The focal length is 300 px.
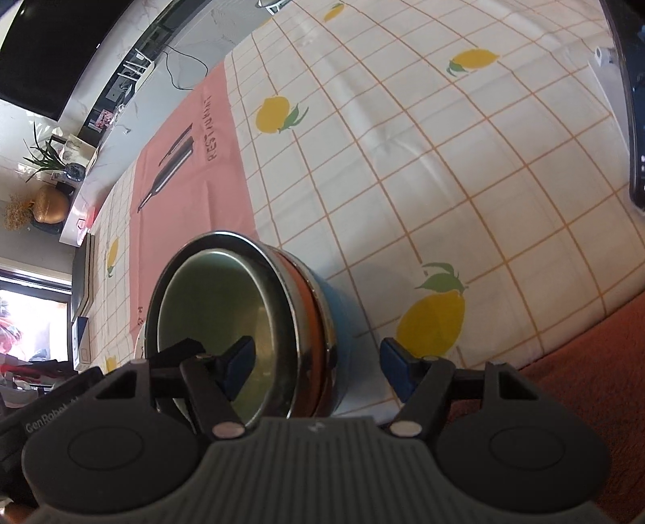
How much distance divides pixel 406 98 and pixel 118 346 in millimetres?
544

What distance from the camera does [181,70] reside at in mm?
1271

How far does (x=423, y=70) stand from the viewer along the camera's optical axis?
21.3 cm

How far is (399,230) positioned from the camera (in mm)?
202

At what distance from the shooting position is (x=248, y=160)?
0.312 m

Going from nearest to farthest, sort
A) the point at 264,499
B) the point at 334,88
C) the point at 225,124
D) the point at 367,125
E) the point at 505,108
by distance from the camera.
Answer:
the point at 264,499
the point at 505,108
the point at 367,125
the point at 334,88
the point at 225,124

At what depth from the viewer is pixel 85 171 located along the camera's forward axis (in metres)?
1.606

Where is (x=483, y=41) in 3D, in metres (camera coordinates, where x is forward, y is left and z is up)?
(0.182, -0.150, 0.208)

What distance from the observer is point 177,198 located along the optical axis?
0.388 metres

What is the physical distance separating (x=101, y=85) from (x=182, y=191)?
184.7 centimetres

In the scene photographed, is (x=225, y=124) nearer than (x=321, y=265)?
No

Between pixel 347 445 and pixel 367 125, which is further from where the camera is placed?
pixel 367 125

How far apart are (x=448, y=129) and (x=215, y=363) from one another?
0.703ft

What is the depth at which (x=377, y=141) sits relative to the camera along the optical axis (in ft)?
0.738

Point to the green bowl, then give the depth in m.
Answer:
(210, 310), 0.161 m

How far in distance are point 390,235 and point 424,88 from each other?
135mm

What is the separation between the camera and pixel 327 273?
0.229m

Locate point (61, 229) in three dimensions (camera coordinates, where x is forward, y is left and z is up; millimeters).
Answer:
(1880, 2209, 359)
